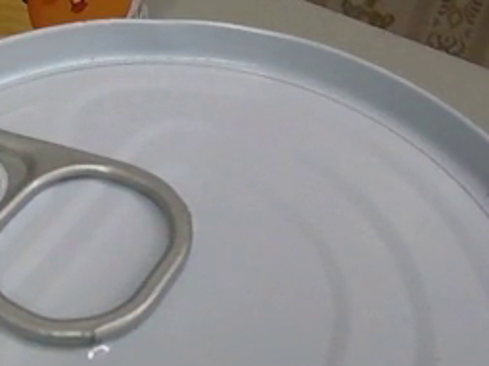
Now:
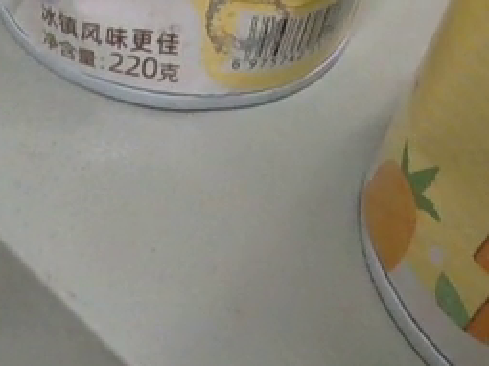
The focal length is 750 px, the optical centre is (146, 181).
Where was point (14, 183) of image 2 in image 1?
out of view
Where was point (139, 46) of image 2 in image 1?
out of view
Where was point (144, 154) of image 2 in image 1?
out of view
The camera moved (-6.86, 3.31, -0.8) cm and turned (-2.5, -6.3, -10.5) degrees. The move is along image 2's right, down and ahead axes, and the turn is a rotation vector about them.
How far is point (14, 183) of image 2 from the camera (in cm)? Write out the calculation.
In image 1: out of view, so can't triangulate
Depth by eye: about 12.0 cm
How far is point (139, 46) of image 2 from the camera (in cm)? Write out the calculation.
In image 1: out of view, so can't triangulate
Depth by eye: about 12.6 cm
